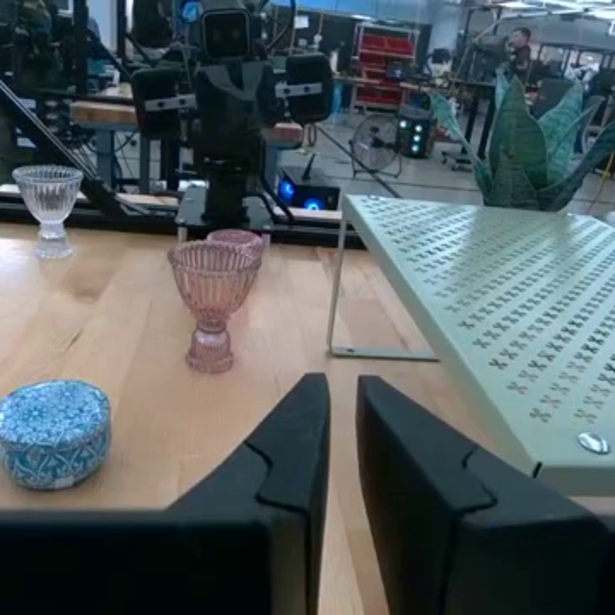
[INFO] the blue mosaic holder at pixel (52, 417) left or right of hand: left
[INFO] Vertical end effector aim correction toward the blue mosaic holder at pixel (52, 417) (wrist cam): down
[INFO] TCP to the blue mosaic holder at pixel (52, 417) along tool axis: 15.6 cm
